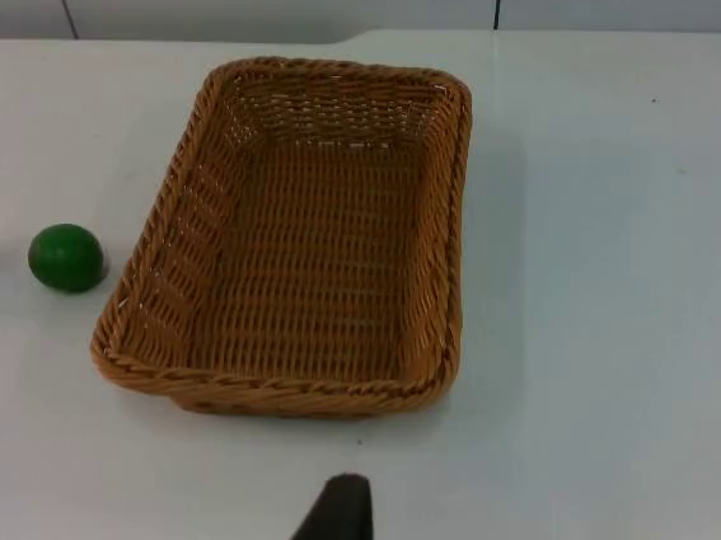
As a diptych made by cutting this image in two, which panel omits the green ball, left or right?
Right.

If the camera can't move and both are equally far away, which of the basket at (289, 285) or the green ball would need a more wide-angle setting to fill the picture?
The basket.

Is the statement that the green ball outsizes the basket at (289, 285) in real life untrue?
Yes.

